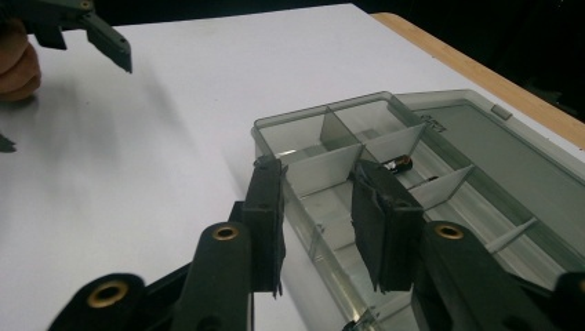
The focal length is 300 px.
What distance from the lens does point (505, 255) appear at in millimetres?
204

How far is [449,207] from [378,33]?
320mm

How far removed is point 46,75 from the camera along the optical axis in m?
0.30

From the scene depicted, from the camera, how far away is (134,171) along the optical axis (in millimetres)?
232

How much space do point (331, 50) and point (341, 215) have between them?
0.26m

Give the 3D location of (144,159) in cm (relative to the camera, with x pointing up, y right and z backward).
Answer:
(0.6, -12.0, -24.2)

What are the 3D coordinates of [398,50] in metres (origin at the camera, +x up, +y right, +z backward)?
(0.164, 0.150, -0.420)

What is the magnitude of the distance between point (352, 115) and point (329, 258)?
0.479 ft

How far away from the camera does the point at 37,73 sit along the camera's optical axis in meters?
0.26

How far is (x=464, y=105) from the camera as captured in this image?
0.33m

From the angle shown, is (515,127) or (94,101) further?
(515,127)

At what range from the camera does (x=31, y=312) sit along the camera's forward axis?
161 mm

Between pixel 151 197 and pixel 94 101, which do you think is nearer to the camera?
pixel 151 197

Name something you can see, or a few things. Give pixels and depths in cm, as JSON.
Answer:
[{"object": "box wall", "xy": [304, 228], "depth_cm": 18.2}, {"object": "battery", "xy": [399, 163], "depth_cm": 24.4}]

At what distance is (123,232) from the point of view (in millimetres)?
197

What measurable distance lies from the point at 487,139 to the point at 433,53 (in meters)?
0.24

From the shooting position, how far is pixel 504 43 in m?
1.25

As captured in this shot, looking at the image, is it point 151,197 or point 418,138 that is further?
point 418,138
